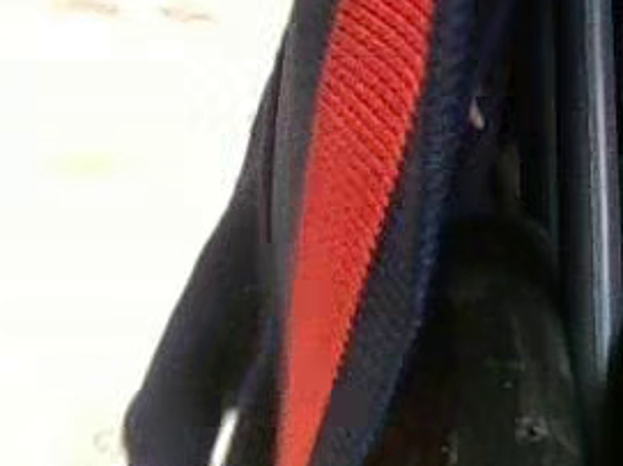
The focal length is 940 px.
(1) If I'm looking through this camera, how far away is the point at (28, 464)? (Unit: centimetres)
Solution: 79.5 centimeters.
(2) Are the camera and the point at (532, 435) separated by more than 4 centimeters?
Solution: Yes.
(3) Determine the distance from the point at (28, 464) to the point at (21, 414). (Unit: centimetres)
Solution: 4.2 centimeters.
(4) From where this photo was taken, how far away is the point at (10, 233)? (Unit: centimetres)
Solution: 89.0 centimeters.
